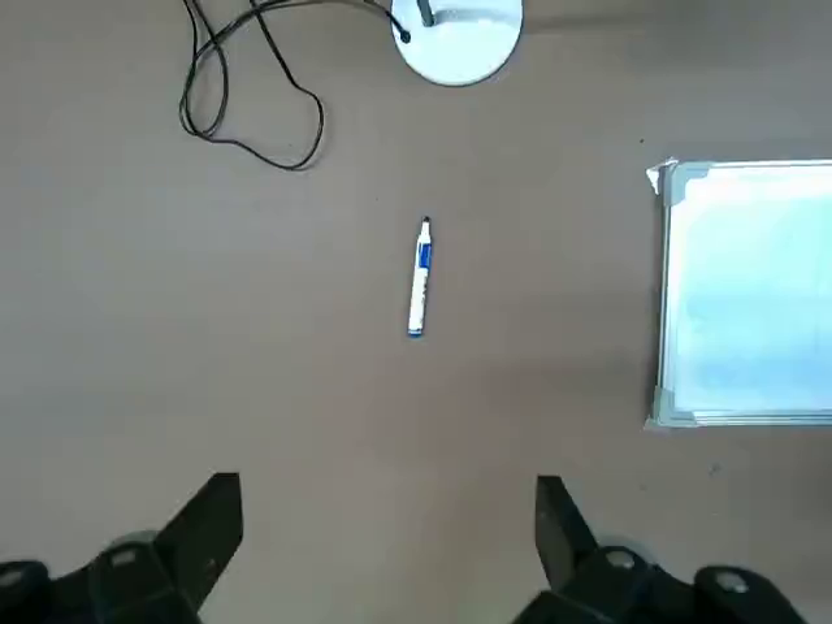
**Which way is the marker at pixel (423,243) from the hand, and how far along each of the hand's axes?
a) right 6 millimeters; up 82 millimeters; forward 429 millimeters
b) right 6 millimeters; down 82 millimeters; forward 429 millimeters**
a

